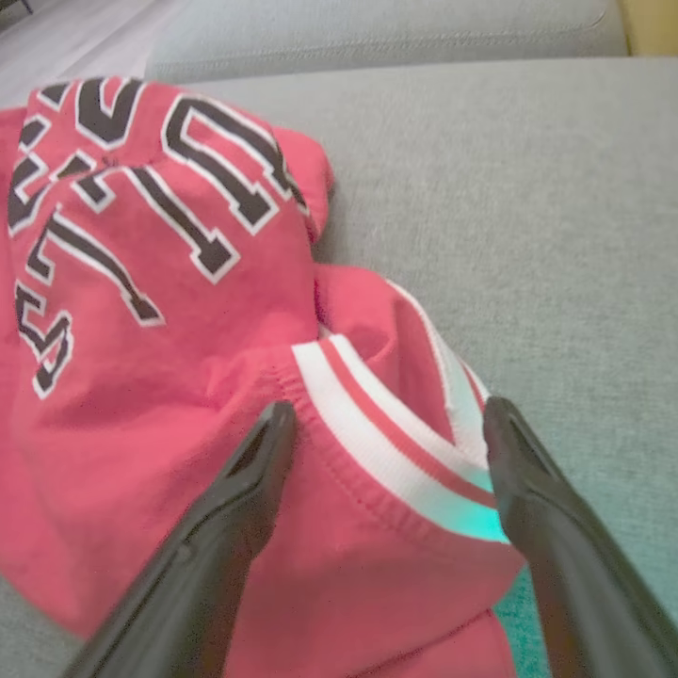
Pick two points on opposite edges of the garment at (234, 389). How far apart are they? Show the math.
True span ≈ 12.9 cm
Edge pixels: (15, 586), (367, 271)
Apparent span = √((367 - 15)² + (586 - 271)²) = 472 px
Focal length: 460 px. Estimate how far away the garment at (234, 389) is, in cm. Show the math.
Depth = focal length × true span / apparent span = 460 × 12.9 / 472 = 12.6 cm
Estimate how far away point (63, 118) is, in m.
0.185
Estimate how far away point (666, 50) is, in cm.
42.3
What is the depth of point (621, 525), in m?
0.130
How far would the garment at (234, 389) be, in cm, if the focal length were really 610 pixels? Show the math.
Depth = focal length × true span / apparent span = 610 × 12.9 / 472 = 16.7 cm
